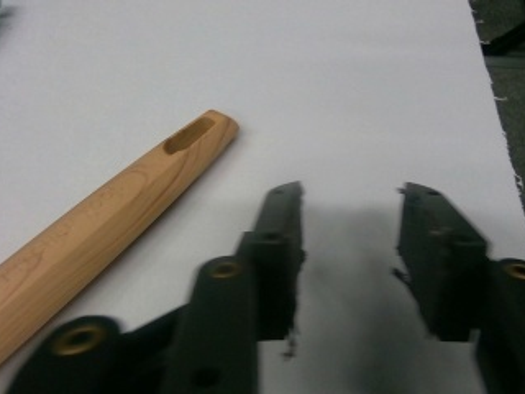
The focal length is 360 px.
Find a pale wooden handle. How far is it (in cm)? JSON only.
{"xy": [20, 294], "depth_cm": 9.6}
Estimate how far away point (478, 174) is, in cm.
13.7
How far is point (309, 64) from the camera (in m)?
0.176
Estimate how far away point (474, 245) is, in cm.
7.0
